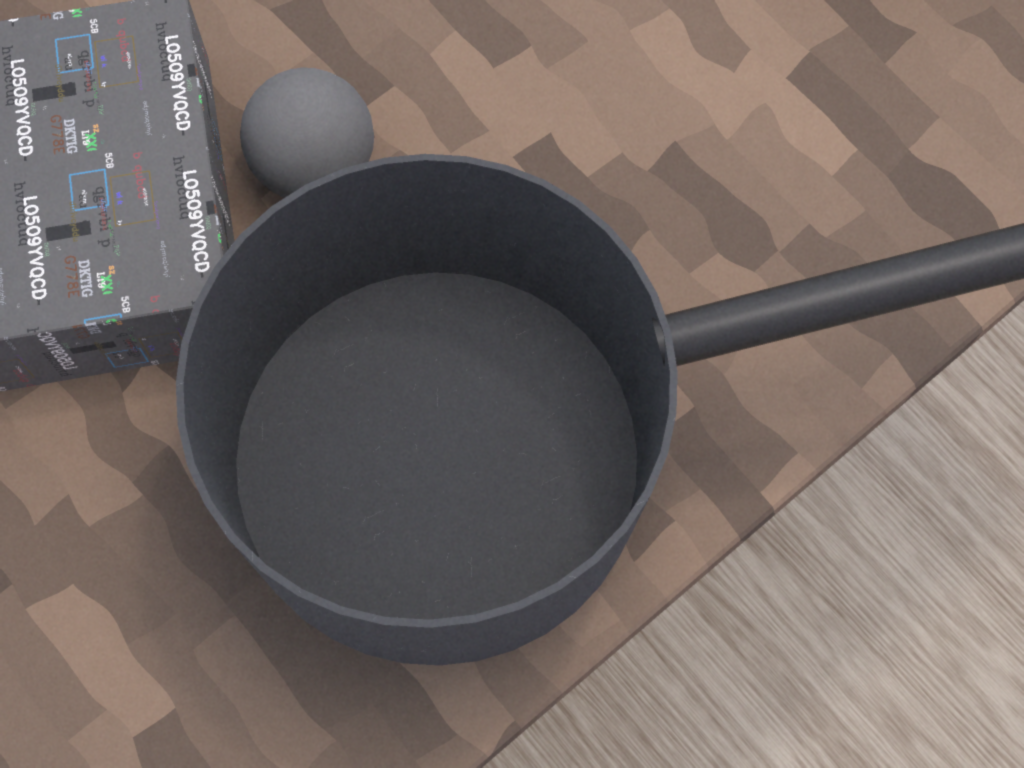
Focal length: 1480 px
Operator: Say how far the ball at (x=304, y=129) is from the pot at (x=466, y=394). Use centimeters.
Robot: Looks like 14.5 cm.
Operator: What's the range from the camera to the pot at (x=466, y=394)? Use centimeters.
Robot: Depth: 70.5 cm.
Operator: Can you tell how far the ball at (x=304, y=129) is from the camera? Use centimeters.
Robot: That's 68.6 cm.
